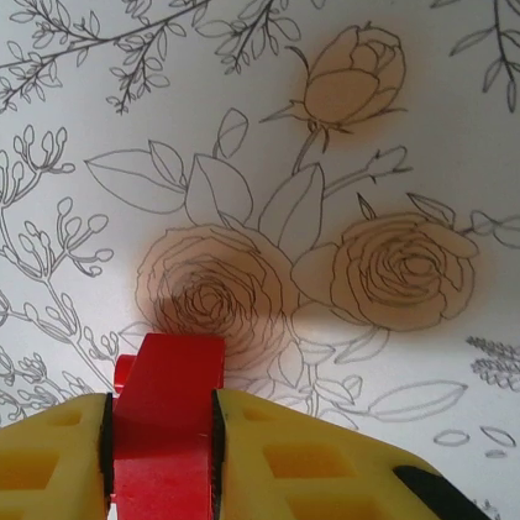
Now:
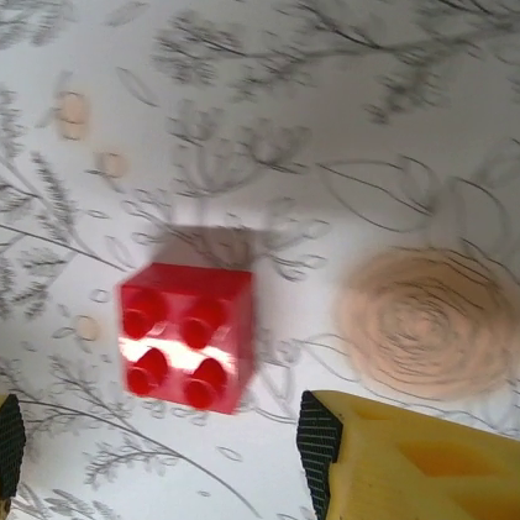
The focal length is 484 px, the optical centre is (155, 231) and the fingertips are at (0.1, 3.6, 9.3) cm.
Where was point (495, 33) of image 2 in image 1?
[191, 11]
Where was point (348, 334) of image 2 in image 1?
[152, 319]
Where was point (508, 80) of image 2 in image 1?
[214, 54]
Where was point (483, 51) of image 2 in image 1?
[185, 29]
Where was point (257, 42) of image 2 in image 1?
[3, 52]
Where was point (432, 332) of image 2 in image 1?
[219, 306]
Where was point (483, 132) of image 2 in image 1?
[207, 106]
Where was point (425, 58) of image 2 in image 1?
[141, 44]
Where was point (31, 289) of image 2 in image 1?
out of view
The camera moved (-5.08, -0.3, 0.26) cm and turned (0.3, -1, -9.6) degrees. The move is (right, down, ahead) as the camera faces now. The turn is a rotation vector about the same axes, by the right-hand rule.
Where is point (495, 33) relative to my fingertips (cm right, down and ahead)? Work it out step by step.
Match in image 1: (191, 11)
Lens distortion: small
Corrected for the turn = (191, 11) rotated by (-0.3, 1, 9.6) degrees = (235, 23)
Shift in x = 235 - 495 = -260 px
Pixels from centre = 235 - 155 = 80 px
Depth = (focal length * move right - pixels from centre * move ahead) / shift = (484 * (-5.08) - 80 * 0.26) / (-260) = (-2458.72 - 20.8) / (-260) = -2479.52 / (-260) = 9.5 cm
Right of the camera = (x - centre x) * depth / focal length = (495 - 155) * 9.5 / 484 = 6.7 cm
Down from the camera = (y - centre y) * depth / focal length = (33 - 231) * 9.5 / 484 = -3.9 cm
From the fingertips = (right, down, depth) - fingertips = (6.7, -3.9, 9.5) - (0.1, 3.6, 9.3) = (6.6, -7.5, 0.2) cm
Between the fingers? no
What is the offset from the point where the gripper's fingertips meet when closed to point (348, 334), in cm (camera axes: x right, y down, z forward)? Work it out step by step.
Match in image 1: (152, 319)
Lens distortion: small
Corrected for the turn = (152, 319) rotated by (-0.3, 1, 9.6) degrees = (146, 321)
Shift in x = 146 - 348 = -202 px
Pixels from centre = 146 - 155 = -9 px
Depth = (focal length * move right - pixels from centre * move ahead) / shift = (484 * (-5.08) - (-9) * 0.26) / (-202) = (-2458.72 - (-2.34)) / (-202) = -2456.38 / (-202) = 12.2 cm
Right of the camera = (x - centre x) * depth / focal length = (348 - 155) * 12.2 / 484 = 4.9 cm
Down from the camera = (y - centre y) * depth / focal length = (334 - 231) * 12.2 / 484 = 2.6 cm
From the fingertips = (right, down, depth) - fingertips = (4.9, 2.6, 12.2) - (0.1, 3.6, 9.3) = (4.8, -1.0, 2.9) cm
Between the fingers? no
